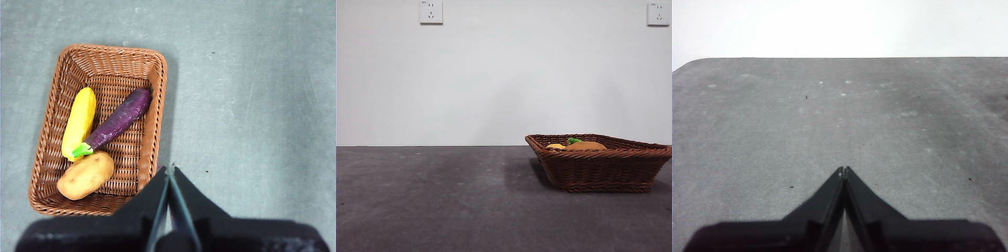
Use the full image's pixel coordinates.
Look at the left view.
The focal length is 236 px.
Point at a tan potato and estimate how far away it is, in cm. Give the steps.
Location: (85, 175)
Edges: (74, 162), (97, 189)
Apparent size = √((97 − 74)² + (189 − 162)²) = 35 px
Physical size ≈ 5.5 cm
Distance = focal length × physical size / apparent size = 236 × 5.5 / 35 = 37.1 cm
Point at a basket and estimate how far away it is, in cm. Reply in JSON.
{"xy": [155, 79], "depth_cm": 42.9}
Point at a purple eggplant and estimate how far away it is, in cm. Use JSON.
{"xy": [118, 120], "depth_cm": 39.5}
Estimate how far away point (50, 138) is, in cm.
39.3
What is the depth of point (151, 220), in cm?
7.4
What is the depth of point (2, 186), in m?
0.42
